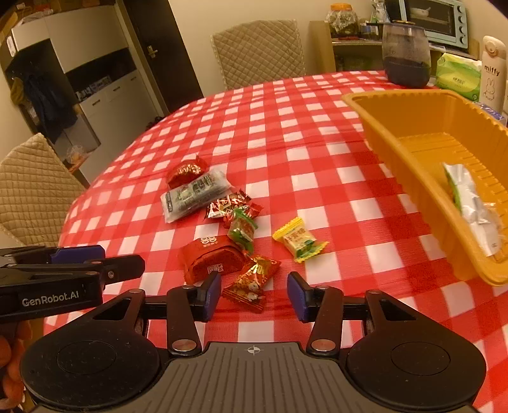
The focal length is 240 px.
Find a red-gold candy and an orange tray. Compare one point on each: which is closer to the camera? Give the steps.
Red-gold candy: at (246, 291), depth ~ 17.3 cm
Orange tray: at (415, 131), depth ~ 26.5 cm
Comparison: 17.3 < 26.5
Closer to the camera: red-gold candy
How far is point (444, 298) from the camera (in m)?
0.131
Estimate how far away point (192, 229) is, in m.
0.253
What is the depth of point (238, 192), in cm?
25.3
